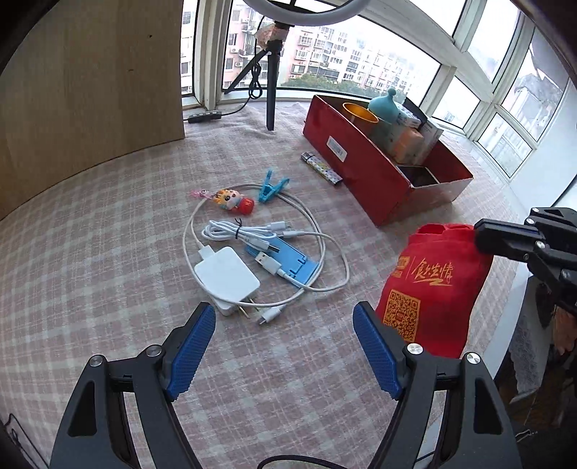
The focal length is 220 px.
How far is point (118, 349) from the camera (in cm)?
15.7
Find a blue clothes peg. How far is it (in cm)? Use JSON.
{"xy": [269, 189], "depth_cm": 28.8}
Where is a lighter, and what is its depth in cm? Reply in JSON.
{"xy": [321, 168], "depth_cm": 33.8}
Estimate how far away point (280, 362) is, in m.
0.189
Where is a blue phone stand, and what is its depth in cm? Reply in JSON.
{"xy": [289, 263], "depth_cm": 24.3}
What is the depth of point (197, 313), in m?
0.097
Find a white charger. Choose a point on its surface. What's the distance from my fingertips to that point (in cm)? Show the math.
Where the fingertips would meet: pixel (284, 302), depth ≈ 13.1 cm
White charger: pixel (227, 278), depth ≈ 20.1 cm
Ahead = object depth − fingertip depth = 20.1 − 13.1 = 7.0 cm
Right of the fingertips ≈ -5.4 cm
Down from the fingertips ≈ -0.3 cm
Total distance = √(ahead² + right² + down²) = √(7.0² + (-5.4)² + (-0.3)²) = 8.8 cm
